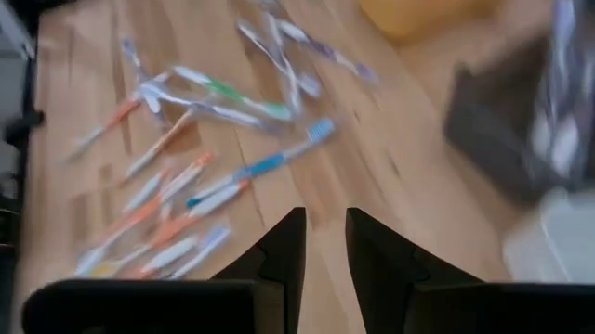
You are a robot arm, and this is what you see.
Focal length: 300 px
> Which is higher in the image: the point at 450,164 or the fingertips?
the point at 450,164
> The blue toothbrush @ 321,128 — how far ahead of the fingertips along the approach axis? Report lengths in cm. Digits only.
24.3
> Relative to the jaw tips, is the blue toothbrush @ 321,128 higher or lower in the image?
higher
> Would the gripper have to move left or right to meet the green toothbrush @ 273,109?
left
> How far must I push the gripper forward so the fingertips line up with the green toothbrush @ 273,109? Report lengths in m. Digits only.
0.264
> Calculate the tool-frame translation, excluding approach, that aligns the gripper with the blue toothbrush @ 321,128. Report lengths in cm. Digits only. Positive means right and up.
[1.6, -2.3]
